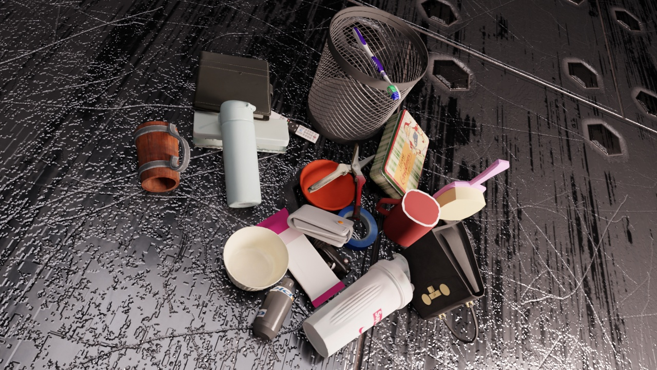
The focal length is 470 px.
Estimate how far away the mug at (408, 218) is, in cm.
97.7
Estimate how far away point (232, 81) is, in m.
1.02
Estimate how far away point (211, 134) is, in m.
0.96
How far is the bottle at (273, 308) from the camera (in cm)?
81.7
